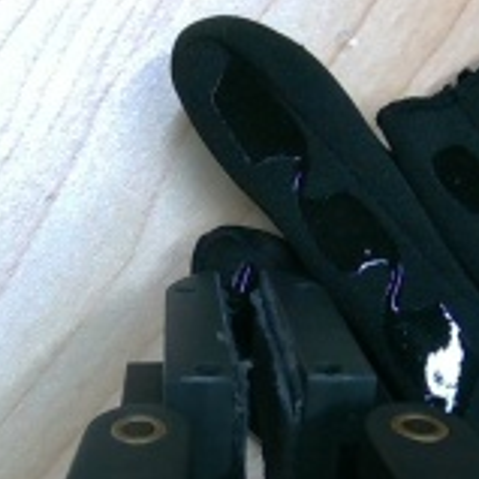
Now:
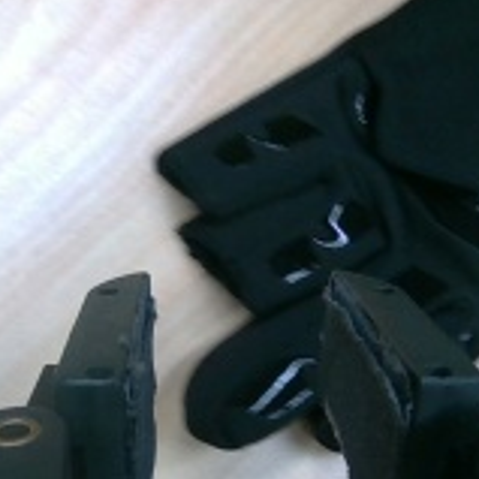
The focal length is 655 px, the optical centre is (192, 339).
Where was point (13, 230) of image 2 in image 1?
out of view
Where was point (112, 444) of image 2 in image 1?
on the gripper
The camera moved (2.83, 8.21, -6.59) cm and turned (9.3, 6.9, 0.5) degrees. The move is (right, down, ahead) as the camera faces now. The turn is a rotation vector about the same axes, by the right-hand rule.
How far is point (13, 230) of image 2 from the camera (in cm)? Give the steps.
In image 1: out of view, so can't triangulate
Estimated depth ≈ 16.7 cm
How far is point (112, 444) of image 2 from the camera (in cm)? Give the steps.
In image 1: it moves with the camera, so can't triangulate
Estimated depth ≈ 8.2 cm
